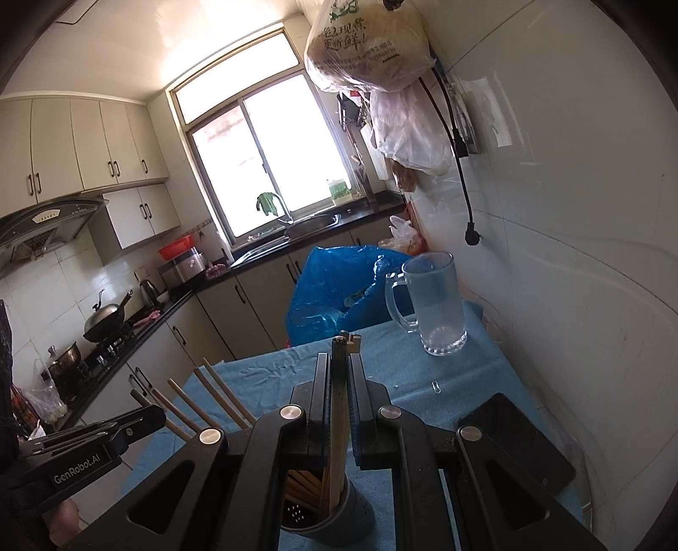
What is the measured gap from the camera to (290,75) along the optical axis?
1.502 m

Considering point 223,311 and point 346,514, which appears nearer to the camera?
point 346,514

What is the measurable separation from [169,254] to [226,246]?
0.523 m

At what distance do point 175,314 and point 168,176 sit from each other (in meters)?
1.296

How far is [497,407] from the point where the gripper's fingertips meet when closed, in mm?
257

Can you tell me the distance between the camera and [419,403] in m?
0.324

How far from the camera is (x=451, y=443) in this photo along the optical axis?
0.209 feet

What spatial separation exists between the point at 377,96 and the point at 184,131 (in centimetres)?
211.8

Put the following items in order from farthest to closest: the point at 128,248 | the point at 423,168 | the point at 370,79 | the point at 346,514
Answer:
the point at 128,248 > the point at 423,168 > the point at 370,79 > the point at 346,514

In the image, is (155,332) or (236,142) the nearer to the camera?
(155,332)

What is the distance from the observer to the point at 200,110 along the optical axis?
64.11 inches

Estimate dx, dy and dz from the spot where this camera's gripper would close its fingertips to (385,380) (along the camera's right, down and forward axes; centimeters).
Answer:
(8.1, 10.1, 26.2)

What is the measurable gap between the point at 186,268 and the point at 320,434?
1745mm

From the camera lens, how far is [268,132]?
5.646 ft

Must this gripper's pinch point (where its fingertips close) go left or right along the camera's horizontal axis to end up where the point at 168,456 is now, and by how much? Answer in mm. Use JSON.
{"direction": "left", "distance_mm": 325}

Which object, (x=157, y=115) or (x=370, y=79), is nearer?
(x=370, y=79)

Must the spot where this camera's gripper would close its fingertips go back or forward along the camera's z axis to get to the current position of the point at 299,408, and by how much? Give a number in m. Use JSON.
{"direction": "back", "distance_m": 0.049}

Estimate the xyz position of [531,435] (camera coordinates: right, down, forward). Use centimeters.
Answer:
(21.9, 15.7, 19.3)

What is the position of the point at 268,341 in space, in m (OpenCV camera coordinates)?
(-0.443, 0.329, 1.723)

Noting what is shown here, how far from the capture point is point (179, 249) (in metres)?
1.785

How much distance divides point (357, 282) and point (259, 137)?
5.464 feet

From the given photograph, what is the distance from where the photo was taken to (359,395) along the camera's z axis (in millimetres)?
90

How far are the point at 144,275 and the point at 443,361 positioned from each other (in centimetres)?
220.2

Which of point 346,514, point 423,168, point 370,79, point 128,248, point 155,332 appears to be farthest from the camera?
point 128,248

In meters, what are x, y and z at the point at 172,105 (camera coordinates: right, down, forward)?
(-1.447, -1.690, 1.535)

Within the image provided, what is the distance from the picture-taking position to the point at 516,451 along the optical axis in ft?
0.622

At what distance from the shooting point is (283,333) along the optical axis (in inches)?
66.47
